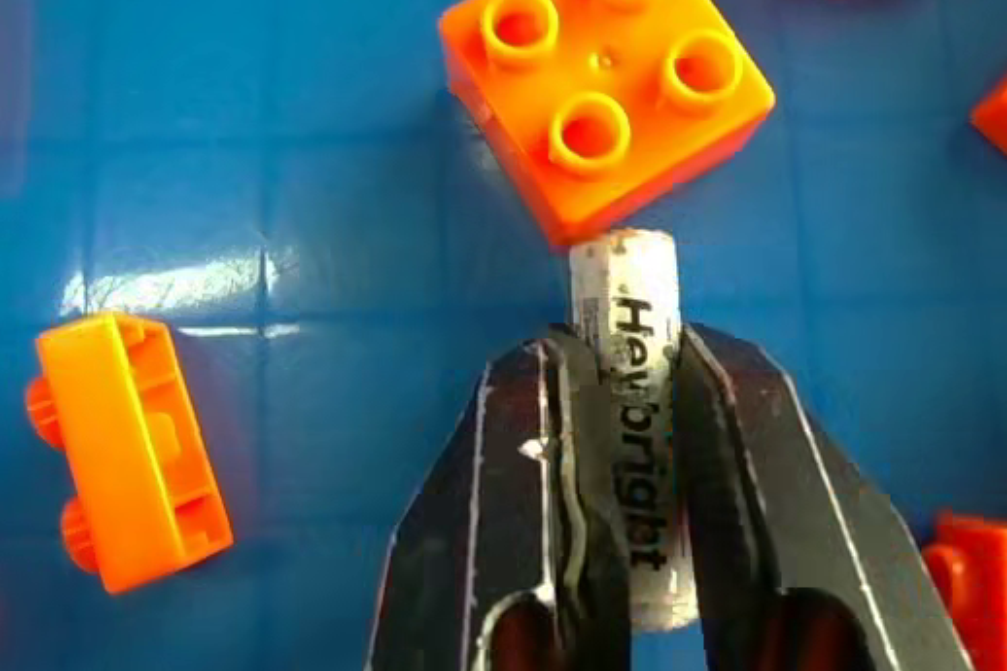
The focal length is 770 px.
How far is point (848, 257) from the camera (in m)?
0.109
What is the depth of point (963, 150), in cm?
11.2
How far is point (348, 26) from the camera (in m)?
0.114
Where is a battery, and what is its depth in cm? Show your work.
Pixel: (623, 275)
Edge pixels: (620, 230), (647, 630)
Span in pixels = √((647 − 620)² + (630 − 230)²) = 401 px
Real span ≈ 4.5 cm
Depth = focal length × real span / span in pixels = 770 × 4.5 / 401 = 8.6 cm
